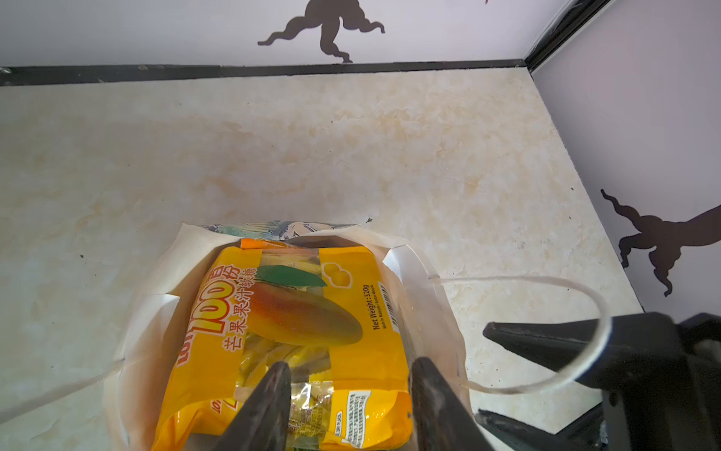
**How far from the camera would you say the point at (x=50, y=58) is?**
39.6 cm.

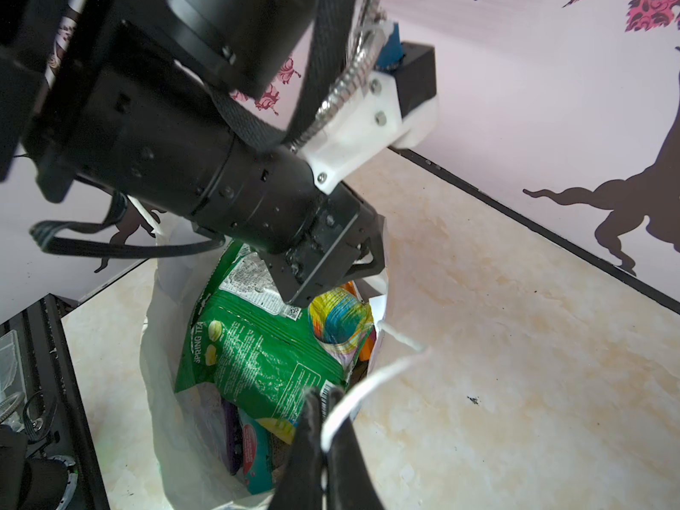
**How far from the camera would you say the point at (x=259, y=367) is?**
20.5 cm.

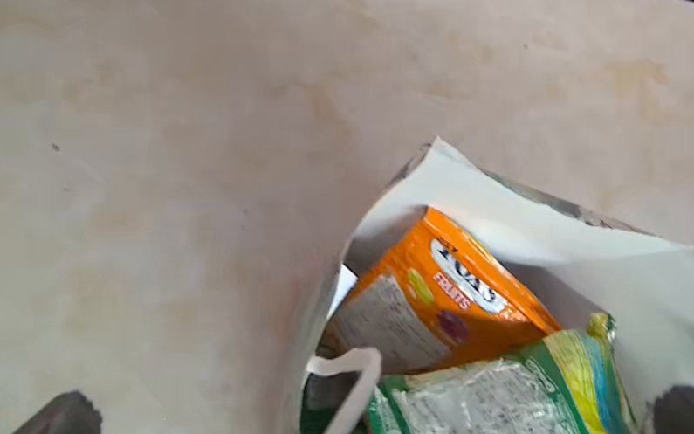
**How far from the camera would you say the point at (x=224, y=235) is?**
43.3 cm.

